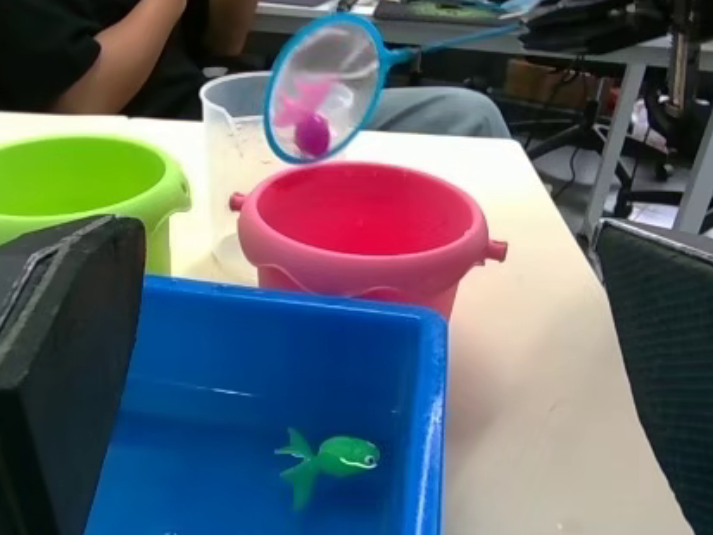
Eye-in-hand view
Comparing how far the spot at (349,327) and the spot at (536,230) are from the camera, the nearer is the spot at (349,327).
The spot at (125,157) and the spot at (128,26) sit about 59.9 cm from each other.
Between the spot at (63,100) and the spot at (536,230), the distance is 66.0 cm.
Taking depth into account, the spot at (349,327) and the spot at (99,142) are 19.0 cm apart.
